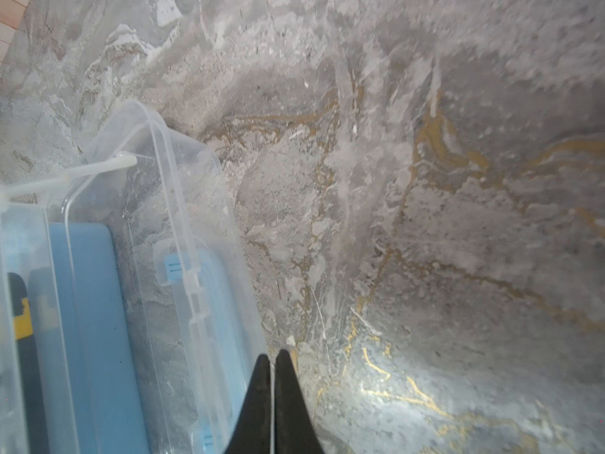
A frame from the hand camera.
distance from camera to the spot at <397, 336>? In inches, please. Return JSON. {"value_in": 4.8}
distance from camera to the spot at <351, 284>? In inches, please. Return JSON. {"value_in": 5.1}
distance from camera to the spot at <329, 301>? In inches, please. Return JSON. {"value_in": 5.4}
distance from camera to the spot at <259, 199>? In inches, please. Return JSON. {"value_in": 6.0}
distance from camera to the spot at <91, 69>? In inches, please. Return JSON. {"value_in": 9.6}
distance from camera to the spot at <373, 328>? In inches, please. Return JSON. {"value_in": 5.0}
